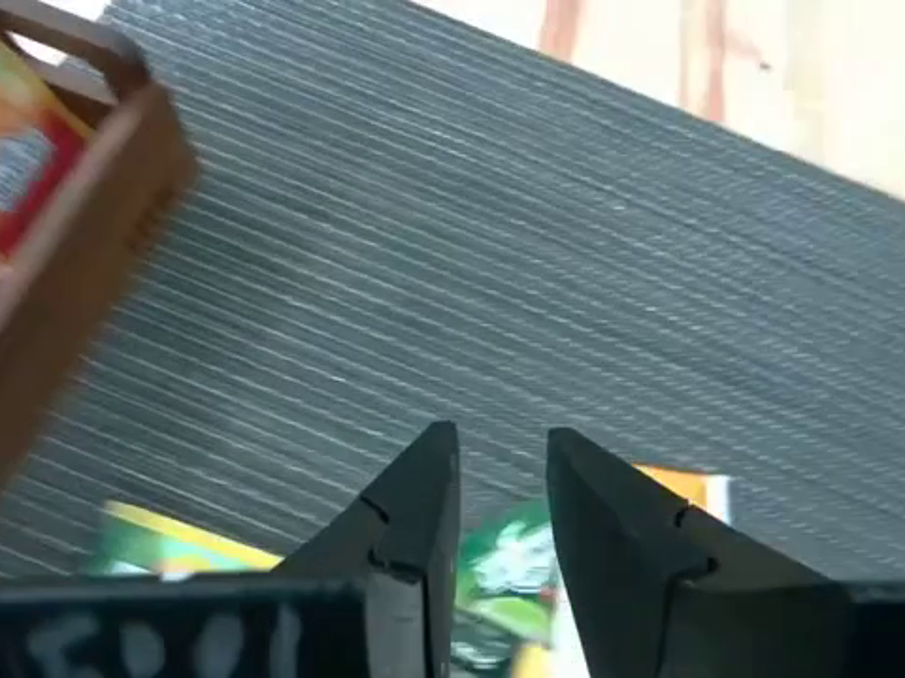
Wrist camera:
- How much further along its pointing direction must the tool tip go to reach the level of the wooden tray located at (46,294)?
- Approximately 0.090 meters
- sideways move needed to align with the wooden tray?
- Left 0.141 meters
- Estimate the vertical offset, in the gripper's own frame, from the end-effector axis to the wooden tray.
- Up 0.004 meters
